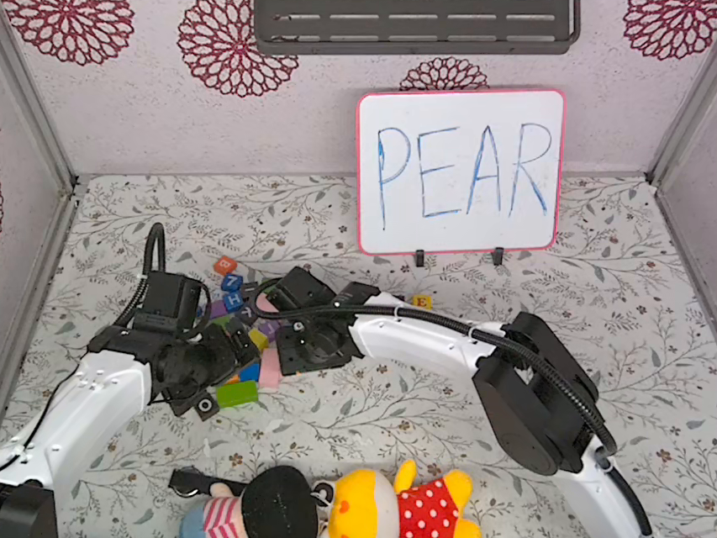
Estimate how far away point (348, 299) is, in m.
0.735
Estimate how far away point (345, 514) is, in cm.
76.9
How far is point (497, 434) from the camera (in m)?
0.601
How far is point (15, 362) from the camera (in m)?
1.003
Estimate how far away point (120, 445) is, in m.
0.898
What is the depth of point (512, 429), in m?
0.573
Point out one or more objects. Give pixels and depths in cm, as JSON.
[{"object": "yellow plush doll", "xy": [373, 521], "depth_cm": 76.2}, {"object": "striped plush doll", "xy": [272, 522], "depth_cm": 74.3}]
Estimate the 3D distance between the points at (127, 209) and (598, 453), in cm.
91.4
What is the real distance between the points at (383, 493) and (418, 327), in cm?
26.7
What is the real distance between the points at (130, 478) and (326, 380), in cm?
30.9
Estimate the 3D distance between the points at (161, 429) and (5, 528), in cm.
50.8
